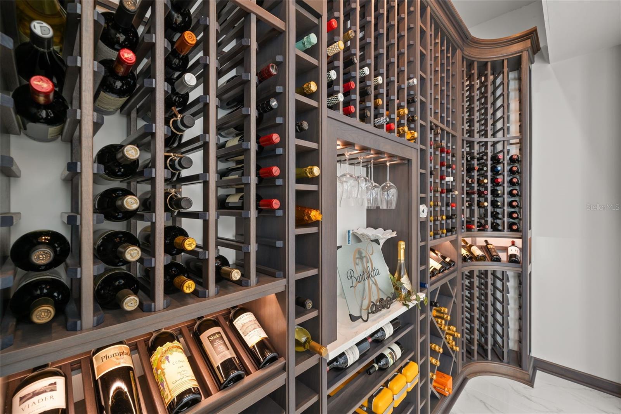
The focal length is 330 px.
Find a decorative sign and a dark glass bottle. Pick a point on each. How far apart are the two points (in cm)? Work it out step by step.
Decorative sign: at (365, 279), depth ≈ 131.4 cm
Dark glass bottle: at (218, 352), depth ≈ 80.5 cm
Offset across the image ≈ 44.3 cm
Depth offset = 131.4 - 80.5 = 50.9 cm
Distance = sqrt(offset across the image^2 + depth offset^2) = sqrt(44.3^2 + 50.9^2) = 67.5 cm
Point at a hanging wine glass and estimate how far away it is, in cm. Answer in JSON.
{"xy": [349, 184], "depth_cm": 126.4}
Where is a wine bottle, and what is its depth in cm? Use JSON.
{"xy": [172, 372], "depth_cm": 71.7}
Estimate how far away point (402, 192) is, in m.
1.545
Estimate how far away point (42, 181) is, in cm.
75.2
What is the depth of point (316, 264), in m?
1.039
